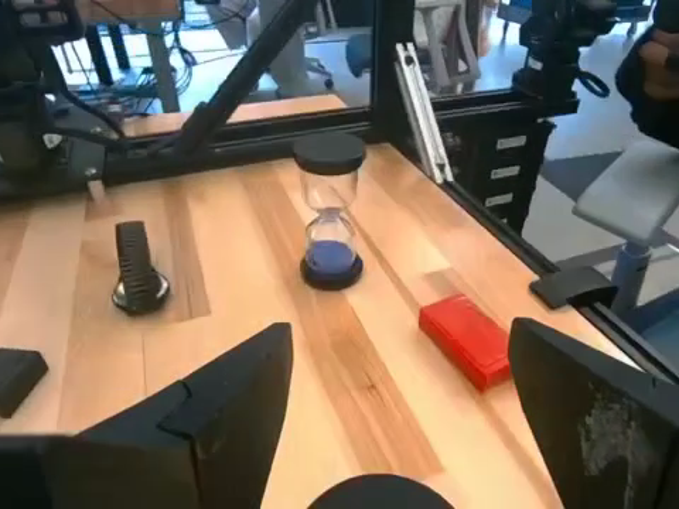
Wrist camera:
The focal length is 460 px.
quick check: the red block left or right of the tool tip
Right
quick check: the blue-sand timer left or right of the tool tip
Left
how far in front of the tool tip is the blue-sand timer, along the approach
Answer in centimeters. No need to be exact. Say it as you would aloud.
Twenty centimetres
